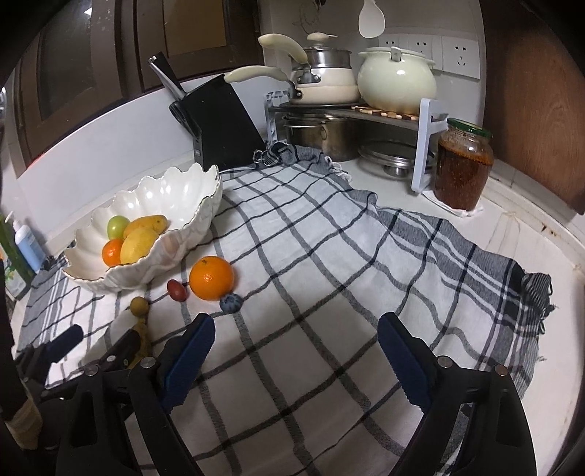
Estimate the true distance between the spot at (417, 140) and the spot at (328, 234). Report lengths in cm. Best guess: 20.4 cm.
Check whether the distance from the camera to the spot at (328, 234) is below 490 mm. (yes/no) yes
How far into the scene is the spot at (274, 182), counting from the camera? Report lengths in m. Depth: 0.414 m.
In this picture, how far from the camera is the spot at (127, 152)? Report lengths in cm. It's 39.1 cm away.
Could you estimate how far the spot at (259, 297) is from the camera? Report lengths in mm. Approximately 218 mm.
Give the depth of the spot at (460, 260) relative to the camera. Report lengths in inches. I'd say 8.7 in.
